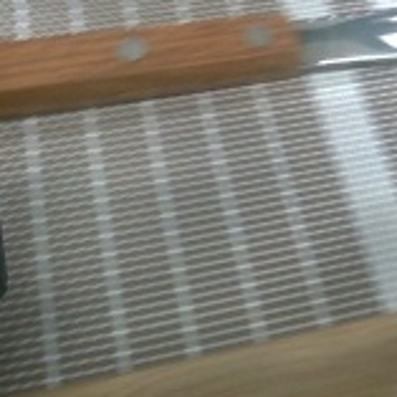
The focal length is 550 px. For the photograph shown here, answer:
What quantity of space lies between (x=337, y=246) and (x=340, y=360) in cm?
2.2

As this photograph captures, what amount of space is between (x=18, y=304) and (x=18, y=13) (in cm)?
6.9

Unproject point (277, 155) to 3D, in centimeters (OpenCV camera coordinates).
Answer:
(1.7, -0.9, 11.8)

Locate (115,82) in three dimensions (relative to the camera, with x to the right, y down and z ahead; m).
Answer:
(-0.017, -0.024, 0.114)

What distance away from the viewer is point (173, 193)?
0.115 m

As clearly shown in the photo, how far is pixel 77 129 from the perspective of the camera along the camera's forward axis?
4.69 inches

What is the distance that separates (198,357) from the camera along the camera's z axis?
0.338 ft

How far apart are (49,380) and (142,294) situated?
0.074ft

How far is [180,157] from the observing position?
117mm

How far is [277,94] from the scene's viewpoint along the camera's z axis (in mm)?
124

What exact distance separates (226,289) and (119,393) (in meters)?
0.027

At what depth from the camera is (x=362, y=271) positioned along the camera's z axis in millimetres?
110

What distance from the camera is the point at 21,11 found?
0.427 ft

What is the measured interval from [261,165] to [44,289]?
0.051 metres

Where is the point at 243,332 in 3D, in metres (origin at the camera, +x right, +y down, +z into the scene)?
(0.009, 0.025, 0.105)

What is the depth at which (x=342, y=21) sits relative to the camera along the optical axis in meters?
0.128

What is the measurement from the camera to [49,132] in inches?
4.68

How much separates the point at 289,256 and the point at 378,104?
1.66 inches
